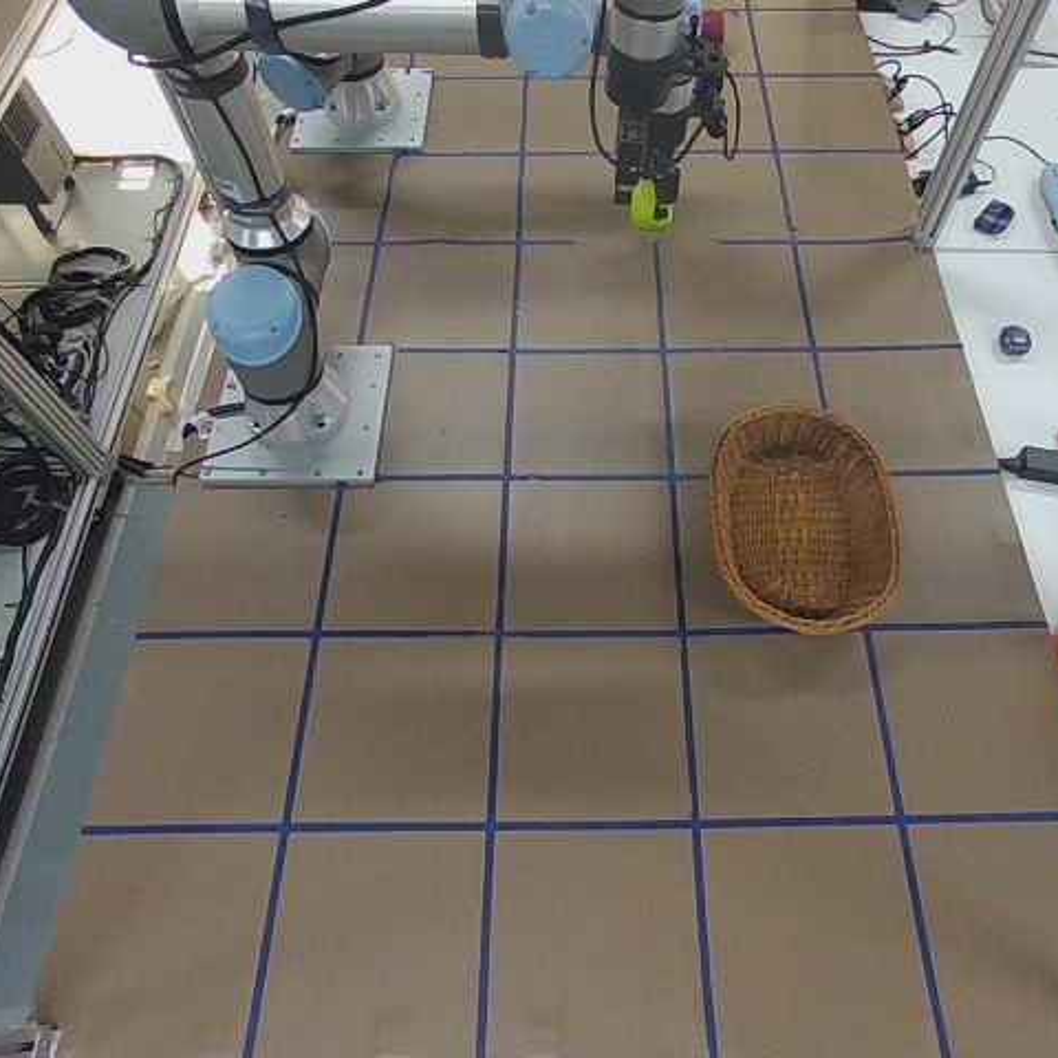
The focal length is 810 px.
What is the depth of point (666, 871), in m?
0.92
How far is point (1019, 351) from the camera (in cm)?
138.8
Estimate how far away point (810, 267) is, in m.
1.39
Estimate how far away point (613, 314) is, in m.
1.34
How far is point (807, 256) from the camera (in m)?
1.40
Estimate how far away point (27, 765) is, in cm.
178.0
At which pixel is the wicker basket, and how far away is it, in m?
(805, 505), 1.136 m
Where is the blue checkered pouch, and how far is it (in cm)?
(997, 217), 152.2 cm
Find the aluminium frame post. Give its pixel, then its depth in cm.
(1003, 47), 110.5 cm
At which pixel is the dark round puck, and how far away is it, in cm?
(1012, 340), 138.7 cm
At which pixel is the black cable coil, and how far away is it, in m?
(18, 501), 1.970 m
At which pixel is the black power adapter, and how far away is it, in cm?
(1034, 463), 125.7 cm
